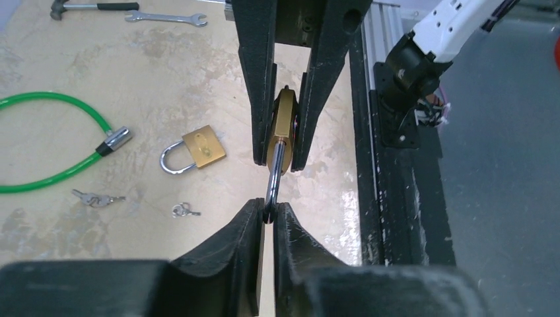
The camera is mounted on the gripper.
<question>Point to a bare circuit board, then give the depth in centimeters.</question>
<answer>no bare circuit board in view</answer>
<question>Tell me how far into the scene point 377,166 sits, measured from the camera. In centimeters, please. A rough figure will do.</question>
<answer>approx. 50 cm</answer>
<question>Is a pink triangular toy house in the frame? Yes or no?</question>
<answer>no</answer>
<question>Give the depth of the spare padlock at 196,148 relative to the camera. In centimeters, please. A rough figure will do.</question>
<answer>approx. 47 cm</answer>
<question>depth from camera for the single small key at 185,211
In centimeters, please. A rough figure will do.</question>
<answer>approx. 44 cm</answer>
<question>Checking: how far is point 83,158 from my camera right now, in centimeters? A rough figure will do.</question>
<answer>approx. 46 cm</answer>
